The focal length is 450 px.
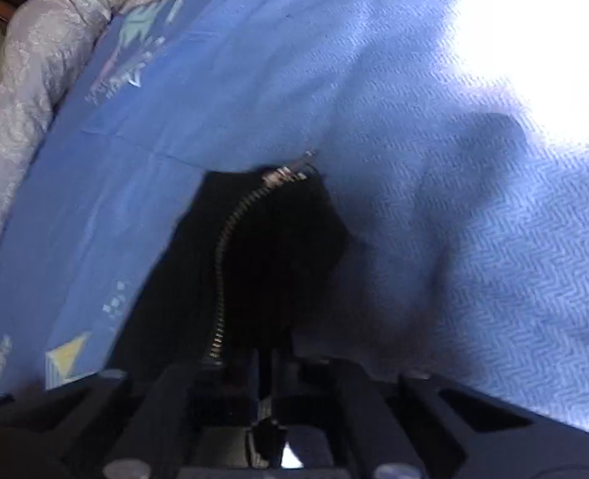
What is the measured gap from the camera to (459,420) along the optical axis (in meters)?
0.07

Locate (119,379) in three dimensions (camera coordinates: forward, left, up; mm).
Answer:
(84, 34, -28)

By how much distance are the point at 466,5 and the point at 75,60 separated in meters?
0.70

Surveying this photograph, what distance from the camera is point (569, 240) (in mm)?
106

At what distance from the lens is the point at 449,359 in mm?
123

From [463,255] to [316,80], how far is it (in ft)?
0.40

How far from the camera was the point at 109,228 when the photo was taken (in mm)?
326

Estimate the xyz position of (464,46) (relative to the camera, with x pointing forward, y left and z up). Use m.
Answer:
(0.154, -0.064, 0.071)

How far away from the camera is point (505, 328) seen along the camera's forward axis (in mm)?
113

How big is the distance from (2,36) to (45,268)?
68.51 inches

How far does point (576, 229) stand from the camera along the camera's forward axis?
0.11 metres

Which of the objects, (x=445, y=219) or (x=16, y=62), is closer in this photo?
(x=445, y=219)

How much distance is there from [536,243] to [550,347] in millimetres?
29

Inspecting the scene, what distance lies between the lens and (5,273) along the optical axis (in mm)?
519

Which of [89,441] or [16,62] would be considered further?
[16,62]

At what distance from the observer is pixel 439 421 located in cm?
7.1

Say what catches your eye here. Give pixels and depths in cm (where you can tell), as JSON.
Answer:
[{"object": "metal zipper", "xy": [221, 260]}, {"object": "pants", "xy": [271, 230]}, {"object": "sheet", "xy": [547, 268], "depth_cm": 11.0}]

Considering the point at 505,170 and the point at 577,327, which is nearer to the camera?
the point at 577,327
